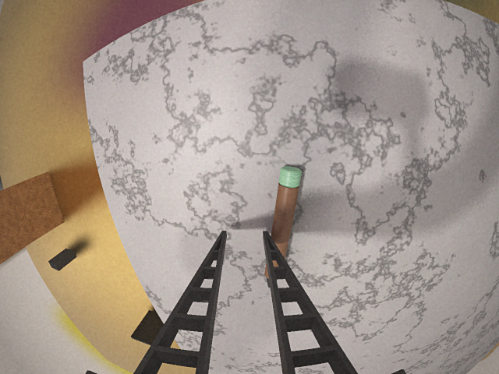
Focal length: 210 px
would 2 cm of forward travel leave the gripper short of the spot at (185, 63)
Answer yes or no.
No
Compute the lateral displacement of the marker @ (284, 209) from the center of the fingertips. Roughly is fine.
Right: 1 in
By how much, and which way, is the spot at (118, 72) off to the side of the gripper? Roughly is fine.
Left: 4 in
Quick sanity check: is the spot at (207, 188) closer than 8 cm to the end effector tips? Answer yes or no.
Yes
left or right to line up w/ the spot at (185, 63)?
Left
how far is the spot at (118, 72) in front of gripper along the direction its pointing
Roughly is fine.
Roughly 1 in
